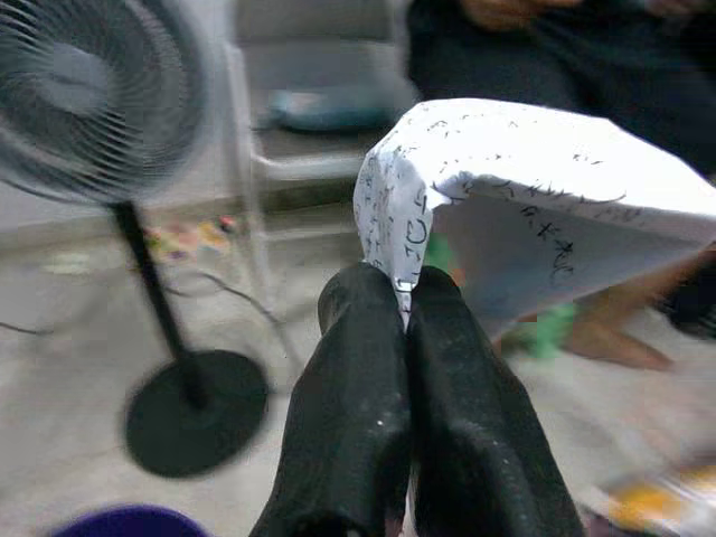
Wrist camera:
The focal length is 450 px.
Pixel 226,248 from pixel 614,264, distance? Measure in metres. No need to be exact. About 1.27 metres, straight-line.
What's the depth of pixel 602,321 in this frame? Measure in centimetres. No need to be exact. Around 94 centimetres.
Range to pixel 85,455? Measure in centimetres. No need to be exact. Somewhere near 83 centimetres.
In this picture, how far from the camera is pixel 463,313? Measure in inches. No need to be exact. 3 inches.
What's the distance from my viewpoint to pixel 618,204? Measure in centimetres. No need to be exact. Somewhere near 7 centimetres.
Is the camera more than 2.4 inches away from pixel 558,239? Yes.
